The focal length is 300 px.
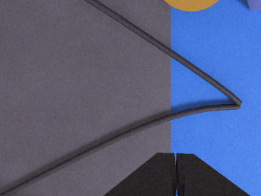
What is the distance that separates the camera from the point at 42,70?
26.1 centimetres

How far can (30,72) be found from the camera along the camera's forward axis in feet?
0.859

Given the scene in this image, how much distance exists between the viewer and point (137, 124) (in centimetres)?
26.8

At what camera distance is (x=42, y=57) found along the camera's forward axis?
0.257 metres

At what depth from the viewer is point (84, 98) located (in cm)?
26.5

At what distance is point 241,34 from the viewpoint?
0.237m

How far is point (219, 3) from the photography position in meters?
0.232

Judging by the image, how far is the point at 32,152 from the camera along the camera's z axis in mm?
285

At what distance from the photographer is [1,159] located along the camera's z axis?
290mm
